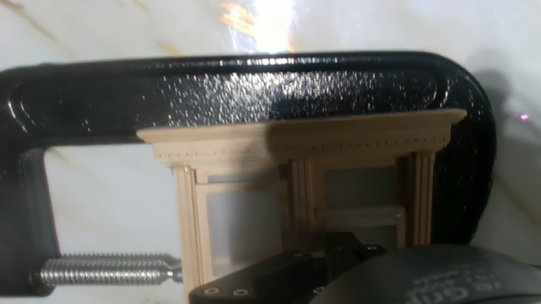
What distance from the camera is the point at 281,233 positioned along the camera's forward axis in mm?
214

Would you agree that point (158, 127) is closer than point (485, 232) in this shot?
Yes

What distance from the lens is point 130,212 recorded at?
0.765ft

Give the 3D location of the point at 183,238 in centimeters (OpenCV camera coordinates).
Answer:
(-5.1, 4.7, 21.1)

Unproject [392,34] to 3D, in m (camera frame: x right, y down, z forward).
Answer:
(0.064, -0.066, 0.211)

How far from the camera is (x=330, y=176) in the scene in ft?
0.677

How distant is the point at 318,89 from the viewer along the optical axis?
20.3 centimetres

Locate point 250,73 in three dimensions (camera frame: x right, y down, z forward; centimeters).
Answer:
(-1.3, -4.2, 20.1)

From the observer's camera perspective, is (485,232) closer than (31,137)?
No

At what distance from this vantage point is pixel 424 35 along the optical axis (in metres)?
0.211

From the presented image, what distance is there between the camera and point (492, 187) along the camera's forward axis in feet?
0.748

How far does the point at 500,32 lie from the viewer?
0.689 feet

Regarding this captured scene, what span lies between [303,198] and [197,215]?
0.196 feet

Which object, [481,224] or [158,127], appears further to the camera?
[481,224]

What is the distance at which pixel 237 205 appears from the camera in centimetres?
21.2

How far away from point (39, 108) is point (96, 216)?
71mm

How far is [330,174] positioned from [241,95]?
0.064 metres

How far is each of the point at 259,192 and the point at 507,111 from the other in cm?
14.8

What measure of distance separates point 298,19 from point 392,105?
6.9 centimetres

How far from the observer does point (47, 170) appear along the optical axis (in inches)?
8.95

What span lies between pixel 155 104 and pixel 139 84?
1.3 centimetres
